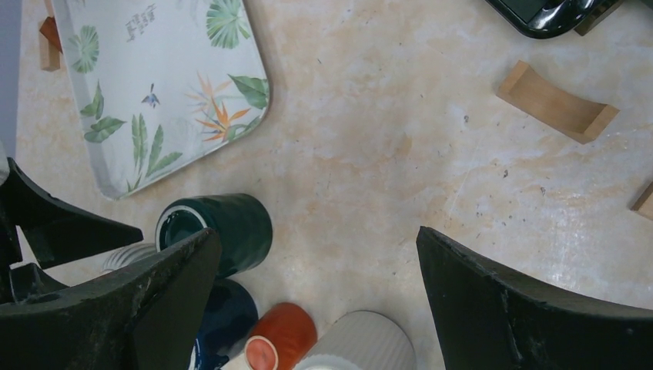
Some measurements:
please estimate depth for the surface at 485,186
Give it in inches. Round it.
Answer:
11 inches
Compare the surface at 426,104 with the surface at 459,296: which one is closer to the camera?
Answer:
The surface at 459,296
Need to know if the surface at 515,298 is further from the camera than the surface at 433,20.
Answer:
No
